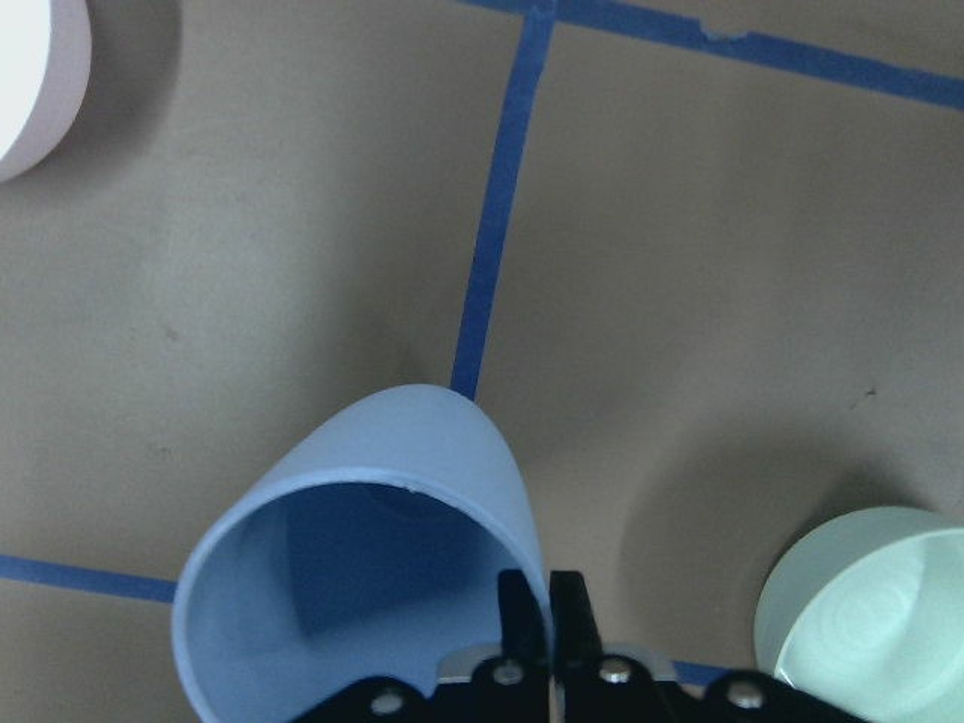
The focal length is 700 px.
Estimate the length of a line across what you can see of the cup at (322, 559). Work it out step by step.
True size ~ 7.7 cm
Opposite edges: (177, 591), (530, 515)
Size in pixels = sqrt((530 - 177)**2 + (591 - 515)**2) = 361 px
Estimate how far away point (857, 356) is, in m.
0.258
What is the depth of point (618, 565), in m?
0.275
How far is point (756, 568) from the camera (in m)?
0.276
